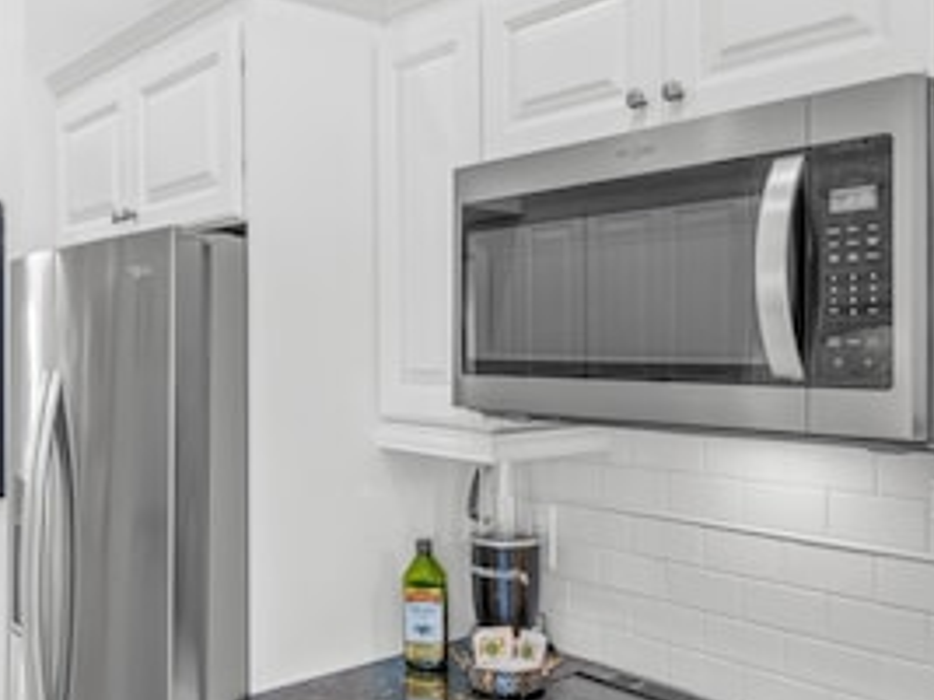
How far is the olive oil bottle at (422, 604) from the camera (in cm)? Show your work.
Edges: (423, 537), (427, 673)
Physical span: about 26.1 cm
Apparent span = sqrt((427 - 423)^2 + (673 - 537)^2) = 136 px
Focal length: about 1050 px
Distance = focal length * physical span / apparent span = 1050 * 26.1 / 136 = 201.5 cm
